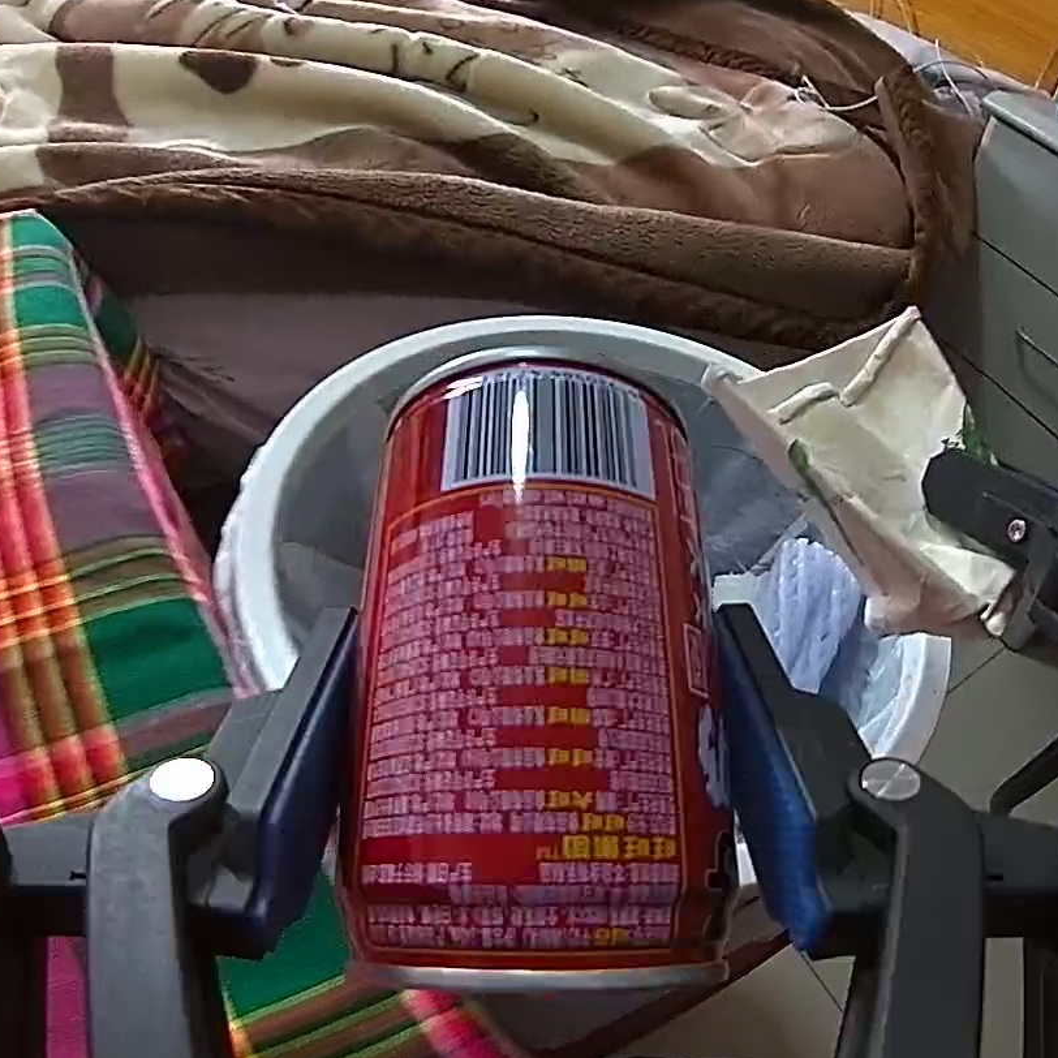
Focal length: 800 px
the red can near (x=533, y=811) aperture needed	1.7 inches
